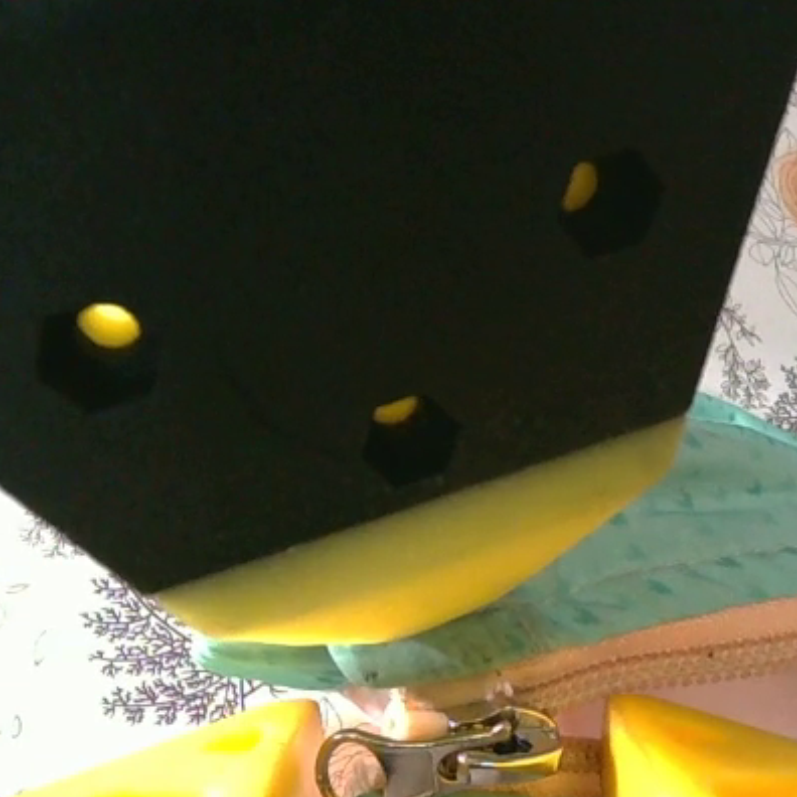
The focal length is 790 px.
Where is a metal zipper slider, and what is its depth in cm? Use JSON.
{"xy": [510, 743], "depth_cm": 8.3}
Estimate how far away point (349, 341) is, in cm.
4.0
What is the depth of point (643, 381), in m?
0.047
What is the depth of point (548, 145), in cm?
3.8
